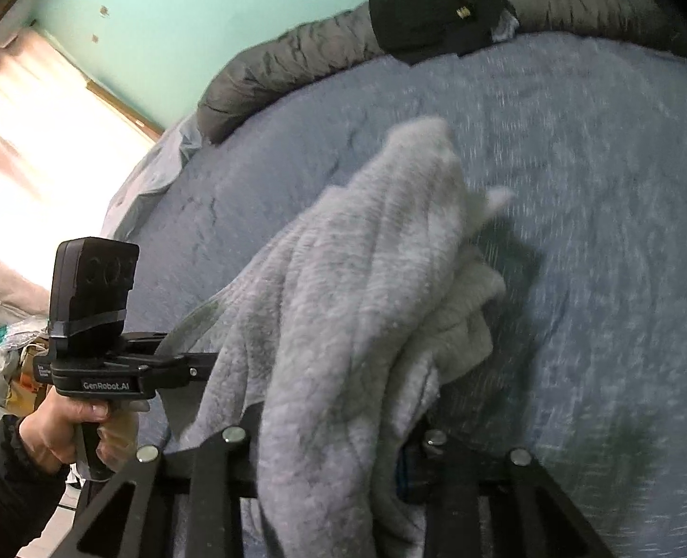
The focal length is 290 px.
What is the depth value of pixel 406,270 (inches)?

about 3.9 in

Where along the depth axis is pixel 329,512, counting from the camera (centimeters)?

about 5.7 cm

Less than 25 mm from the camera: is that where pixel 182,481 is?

no

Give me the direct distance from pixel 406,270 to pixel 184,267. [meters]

about 0.527 m

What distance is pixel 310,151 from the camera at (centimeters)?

about 48.0 cm

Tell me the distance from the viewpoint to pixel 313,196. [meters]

about 0.395 m

